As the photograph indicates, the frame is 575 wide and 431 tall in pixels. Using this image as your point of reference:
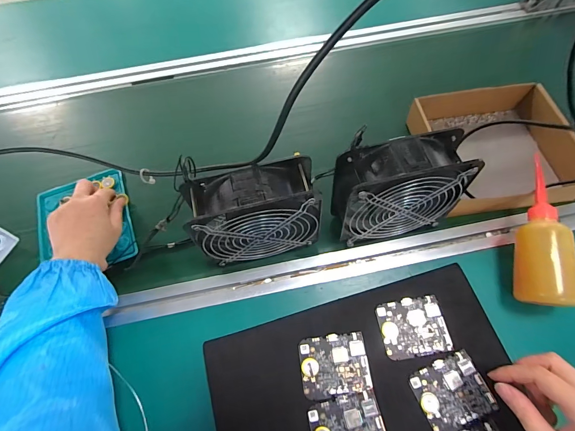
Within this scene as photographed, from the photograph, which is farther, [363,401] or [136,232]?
[136,232]

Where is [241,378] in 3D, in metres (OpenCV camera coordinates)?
(-0.055, 0.196, 0.386)

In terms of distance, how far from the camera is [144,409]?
0.38 meters

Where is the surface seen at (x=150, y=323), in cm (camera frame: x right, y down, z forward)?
(-17.9, 14.1, 42.1)

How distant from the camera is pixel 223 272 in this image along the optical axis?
18.14 inches

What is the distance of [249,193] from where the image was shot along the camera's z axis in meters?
0.33

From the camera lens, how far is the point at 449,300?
0.41 metres

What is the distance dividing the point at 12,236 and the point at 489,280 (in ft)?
2.20

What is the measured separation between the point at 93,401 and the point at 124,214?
10.11 inches

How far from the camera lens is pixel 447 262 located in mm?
440

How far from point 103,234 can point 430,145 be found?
41.7 centimetres

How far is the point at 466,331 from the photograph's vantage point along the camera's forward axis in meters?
0.40

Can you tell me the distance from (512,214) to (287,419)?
0.42m

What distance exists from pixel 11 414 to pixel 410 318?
406 mm

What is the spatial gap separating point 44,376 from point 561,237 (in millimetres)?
570

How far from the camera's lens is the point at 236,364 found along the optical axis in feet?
1.29

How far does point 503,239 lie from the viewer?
17.94 inches

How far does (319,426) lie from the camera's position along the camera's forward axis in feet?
1.17

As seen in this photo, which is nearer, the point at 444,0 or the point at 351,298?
the point at 351,298

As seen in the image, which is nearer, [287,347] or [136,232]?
[287,347]

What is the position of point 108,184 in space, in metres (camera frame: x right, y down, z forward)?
(-0.283, -0.049, 0.513)

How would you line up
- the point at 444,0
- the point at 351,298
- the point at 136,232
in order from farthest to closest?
the point at 444,0 > the point at 136,232 > the point at 351,298

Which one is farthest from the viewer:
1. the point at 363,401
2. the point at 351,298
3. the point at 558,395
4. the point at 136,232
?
the point at 136,232
